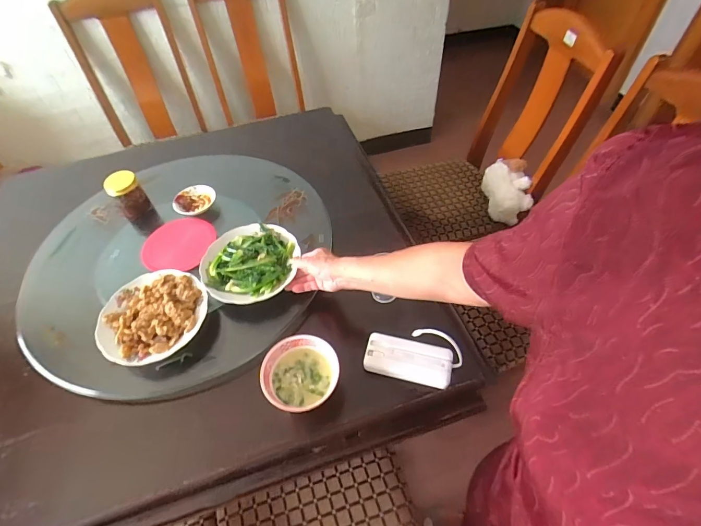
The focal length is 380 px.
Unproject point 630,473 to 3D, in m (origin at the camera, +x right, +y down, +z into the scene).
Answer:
(0.139, 0.104, 0.187)

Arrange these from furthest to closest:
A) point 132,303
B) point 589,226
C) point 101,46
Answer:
point 101,46
point 132,303
point 589,226

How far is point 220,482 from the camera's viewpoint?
2.011 ft

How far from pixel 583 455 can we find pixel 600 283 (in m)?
0.098

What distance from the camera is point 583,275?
23.8 centimetres

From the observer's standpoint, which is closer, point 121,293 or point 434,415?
point 434,415

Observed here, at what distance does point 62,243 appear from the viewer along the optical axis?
0.948m

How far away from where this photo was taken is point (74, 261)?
0.909 m

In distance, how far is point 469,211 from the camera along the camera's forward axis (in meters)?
1.439

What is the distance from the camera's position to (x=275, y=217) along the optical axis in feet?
3.071

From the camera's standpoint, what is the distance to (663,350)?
0.191m

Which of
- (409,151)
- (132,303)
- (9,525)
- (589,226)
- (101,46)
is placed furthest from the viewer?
(409,151)

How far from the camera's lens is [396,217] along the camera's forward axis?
96.5cm

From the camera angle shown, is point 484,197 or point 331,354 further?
point 484,197

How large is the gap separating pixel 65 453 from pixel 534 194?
1.423m

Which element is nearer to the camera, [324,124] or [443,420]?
[443,420]

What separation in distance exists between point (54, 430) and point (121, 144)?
202.5 centimetres

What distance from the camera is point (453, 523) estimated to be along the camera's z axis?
3.952 ft

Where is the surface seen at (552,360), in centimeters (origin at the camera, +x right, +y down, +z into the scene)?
(13.7, 6.7, 25.7)

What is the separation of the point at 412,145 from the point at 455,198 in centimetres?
144.9

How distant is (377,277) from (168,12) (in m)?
2.294

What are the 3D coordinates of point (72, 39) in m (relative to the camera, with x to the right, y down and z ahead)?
(-1.390, -1.117, 1.884)

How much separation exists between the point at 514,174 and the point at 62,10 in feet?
7.208
